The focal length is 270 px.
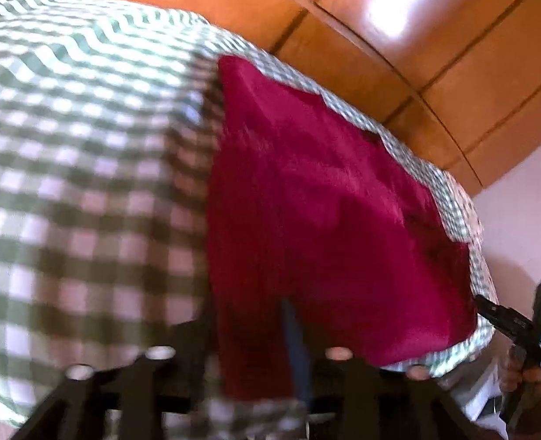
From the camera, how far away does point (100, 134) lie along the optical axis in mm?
158

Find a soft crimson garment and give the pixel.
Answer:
(326, 216)

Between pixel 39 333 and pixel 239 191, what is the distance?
14.6 cm

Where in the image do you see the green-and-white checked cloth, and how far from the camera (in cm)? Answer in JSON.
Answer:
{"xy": [41, 189], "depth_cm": 11.1}

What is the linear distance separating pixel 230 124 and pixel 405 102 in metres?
0.65

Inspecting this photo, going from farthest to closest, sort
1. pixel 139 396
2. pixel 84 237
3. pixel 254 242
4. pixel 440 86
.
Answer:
1. pixel 440 86
2. pixel 254 242
3. pixel 84 237
4. pixel 139 396

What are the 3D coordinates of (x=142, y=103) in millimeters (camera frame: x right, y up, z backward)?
(-108, 103, -199)

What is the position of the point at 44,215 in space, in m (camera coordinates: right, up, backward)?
(-0.120, 0.005, -0.106)

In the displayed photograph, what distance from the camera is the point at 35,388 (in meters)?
0.07

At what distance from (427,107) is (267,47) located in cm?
49.2

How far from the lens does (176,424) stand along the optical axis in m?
0.10

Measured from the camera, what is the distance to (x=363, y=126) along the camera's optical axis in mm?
491

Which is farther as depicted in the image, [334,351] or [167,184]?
[167,184]

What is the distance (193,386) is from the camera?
0.06 meters

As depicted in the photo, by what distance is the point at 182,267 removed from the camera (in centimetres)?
14.3

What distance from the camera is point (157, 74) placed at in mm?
232

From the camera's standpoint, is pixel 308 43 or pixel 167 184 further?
pixel 308 43

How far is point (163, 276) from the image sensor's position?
133mm

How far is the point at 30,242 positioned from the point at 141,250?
0.06m
